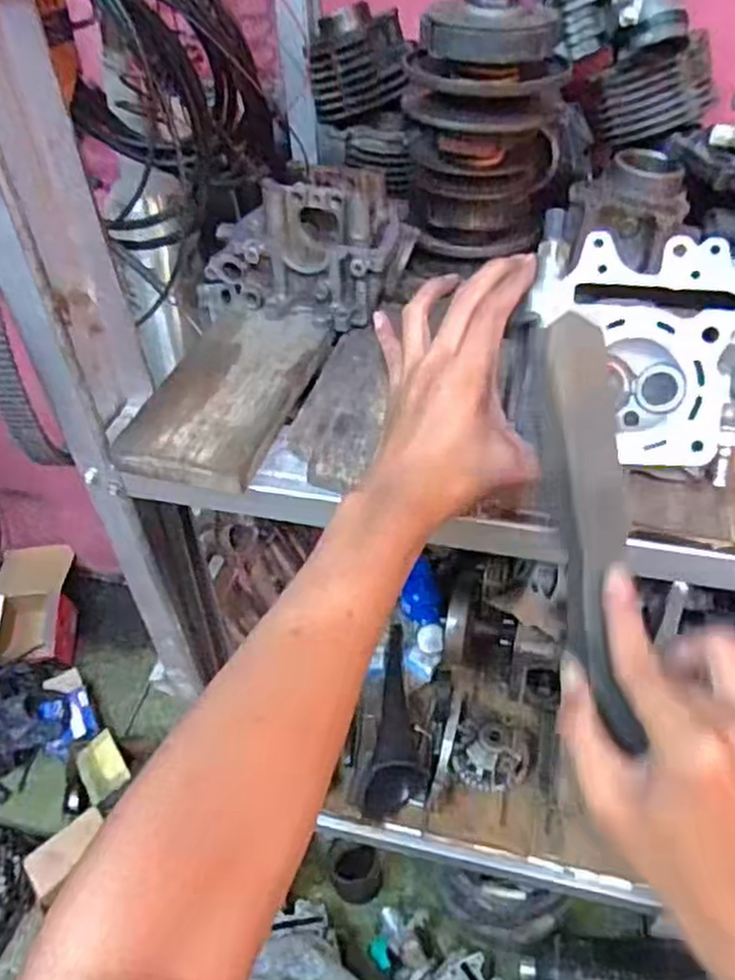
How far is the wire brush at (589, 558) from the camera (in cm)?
35.1
